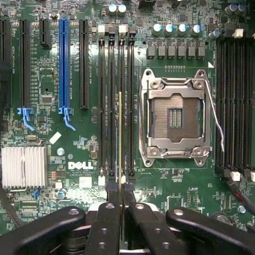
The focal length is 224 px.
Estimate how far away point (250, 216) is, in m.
0.241
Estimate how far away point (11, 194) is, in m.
0.234
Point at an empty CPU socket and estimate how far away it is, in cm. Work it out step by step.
Pixel: (174, 116)
Edges: (174, 78), (175, 158)
Size in pixels = √((175 − 174)² + (158 − 78)²) = 80 px
Real size ≈ 8.3 cm
Depth = focal length × real size ÷ size in pixels = 224 × 8.3 ÷ 80 = 23.2 cm
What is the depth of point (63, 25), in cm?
22.5
